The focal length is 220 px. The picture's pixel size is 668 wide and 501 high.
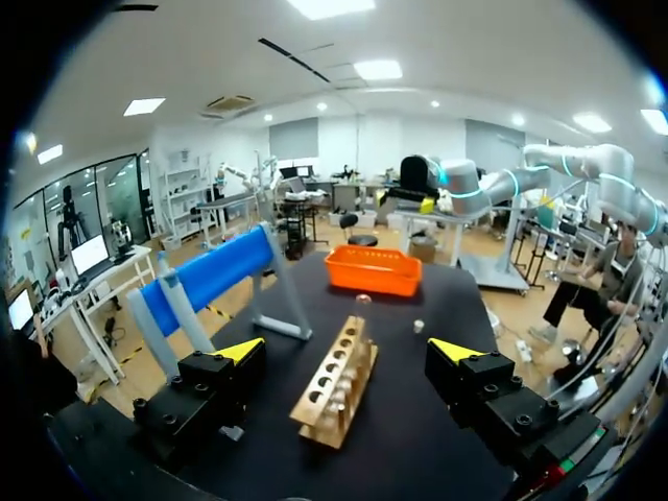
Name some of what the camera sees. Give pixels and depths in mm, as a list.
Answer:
- rack (337, 382): 299 mm

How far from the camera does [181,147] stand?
3.22 meters

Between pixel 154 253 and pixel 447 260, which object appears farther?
pixel 154 253

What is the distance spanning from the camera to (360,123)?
184.96 inches

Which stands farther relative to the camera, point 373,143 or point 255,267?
point 373,143

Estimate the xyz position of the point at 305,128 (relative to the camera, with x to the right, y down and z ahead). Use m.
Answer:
(-1.069, -3.584, 5.176)

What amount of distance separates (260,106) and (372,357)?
484.4 cm

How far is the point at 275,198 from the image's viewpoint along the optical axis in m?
3.00

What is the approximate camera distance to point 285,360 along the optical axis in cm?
43.0

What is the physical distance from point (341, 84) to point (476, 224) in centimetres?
392.6

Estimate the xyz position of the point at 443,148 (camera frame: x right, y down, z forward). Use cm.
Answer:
(229.5, -262.8, 433.9)

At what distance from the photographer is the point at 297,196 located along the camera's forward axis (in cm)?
238.4

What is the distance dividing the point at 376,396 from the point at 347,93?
168.26 inches

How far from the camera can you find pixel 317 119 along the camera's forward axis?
4966 millimetres

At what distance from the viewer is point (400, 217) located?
362.2 cm

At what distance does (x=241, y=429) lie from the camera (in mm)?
261

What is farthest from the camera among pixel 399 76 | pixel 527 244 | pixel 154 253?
pixel 527 244

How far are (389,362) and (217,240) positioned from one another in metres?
3.88
